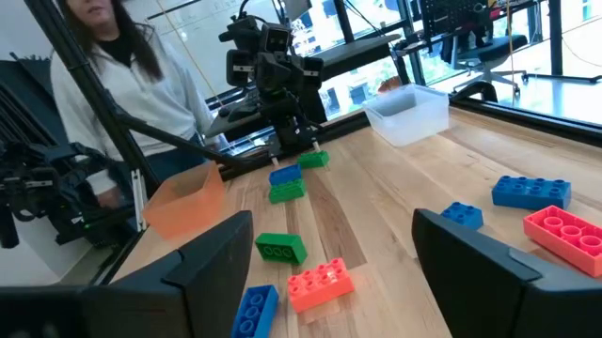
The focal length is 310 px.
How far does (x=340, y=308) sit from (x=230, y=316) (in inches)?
9.47

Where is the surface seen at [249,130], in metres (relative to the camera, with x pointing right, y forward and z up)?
(-0.123, 0.658, 0.087)

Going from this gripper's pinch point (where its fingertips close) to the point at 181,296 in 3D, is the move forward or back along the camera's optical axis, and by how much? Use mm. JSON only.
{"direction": "back", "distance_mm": 50}

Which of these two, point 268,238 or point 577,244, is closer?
point 577,244

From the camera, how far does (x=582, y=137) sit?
40.4 cm

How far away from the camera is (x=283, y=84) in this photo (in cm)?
57.8

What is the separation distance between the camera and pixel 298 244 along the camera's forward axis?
0.38 meters

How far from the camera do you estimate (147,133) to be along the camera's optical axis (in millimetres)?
701

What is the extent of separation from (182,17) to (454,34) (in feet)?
8.08

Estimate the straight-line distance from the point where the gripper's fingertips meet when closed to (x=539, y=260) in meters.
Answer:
0.06

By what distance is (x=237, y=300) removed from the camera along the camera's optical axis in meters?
0.09

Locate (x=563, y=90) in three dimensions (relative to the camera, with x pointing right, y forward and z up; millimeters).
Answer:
(2211, 2595, 687)

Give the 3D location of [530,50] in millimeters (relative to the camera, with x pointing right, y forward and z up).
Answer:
(2276, 3077, 1227)

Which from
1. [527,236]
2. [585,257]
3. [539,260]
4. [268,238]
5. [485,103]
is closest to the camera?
[539,260]

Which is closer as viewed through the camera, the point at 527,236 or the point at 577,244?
the point at 577,244

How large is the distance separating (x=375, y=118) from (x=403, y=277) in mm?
382

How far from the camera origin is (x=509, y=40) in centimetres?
284.0

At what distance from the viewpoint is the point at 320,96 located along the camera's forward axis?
114.2 centimetres

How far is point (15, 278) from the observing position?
2423 mm

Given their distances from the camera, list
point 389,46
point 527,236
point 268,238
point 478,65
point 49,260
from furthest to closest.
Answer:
point 478,65 > point 49,260 > point 389,46 > point 268,238 > point 527,236

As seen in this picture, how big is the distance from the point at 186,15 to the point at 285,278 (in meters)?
3.26

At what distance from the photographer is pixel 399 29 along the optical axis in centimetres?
350.5

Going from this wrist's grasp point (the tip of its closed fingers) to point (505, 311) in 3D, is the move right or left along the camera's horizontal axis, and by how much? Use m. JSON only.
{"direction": "right", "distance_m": 0.031}

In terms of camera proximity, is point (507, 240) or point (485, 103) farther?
point (485, 103)

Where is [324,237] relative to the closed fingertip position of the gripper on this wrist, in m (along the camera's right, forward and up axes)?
(0.013, 0.305, -0.072)

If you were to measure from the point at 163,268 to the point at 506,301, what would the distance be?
73 millimetres

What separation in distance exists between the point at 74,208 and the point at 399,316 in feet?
2.80
